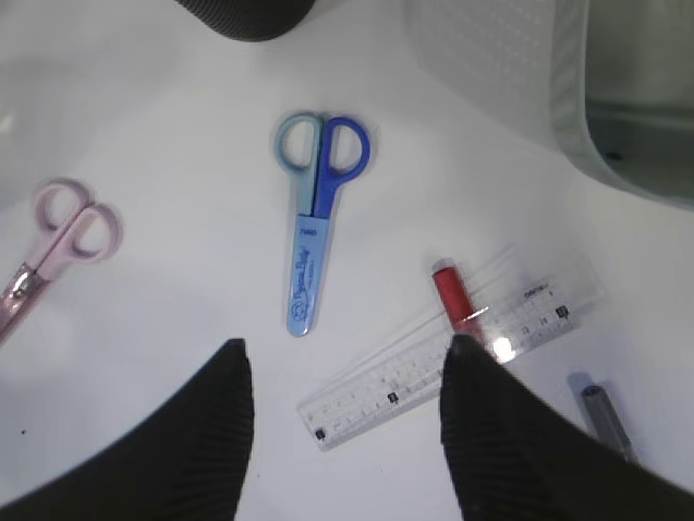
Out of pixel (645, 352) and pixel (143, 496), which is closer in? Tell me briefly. For pixel (645, 352) versus pixel (143, 496), closer to the camera is pixel (143, 496).
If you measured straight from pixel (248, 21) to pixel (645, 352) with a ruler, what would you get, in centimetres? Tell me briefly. Between pixel (248, 21) and pixel (645, 352), the distance is 26.5cm.
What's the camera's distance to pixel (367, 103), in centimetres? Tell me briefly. In camera coordinates, pixel (367, 103) has a depth of 28.6cm.
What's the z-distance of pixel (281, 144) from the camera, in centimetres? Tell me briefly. Pixel (281, 144) sits 29.4cm from the camera.
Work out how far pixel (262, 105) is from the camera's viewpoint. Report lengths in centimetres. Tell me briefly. Relative to the camera, pixel (262, 105) sits at a depth of 29.4cm.
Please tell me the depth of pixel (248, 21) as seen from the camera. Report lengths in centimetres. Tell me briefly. Pixel (248, 21) sits 26.2cm from the camera.
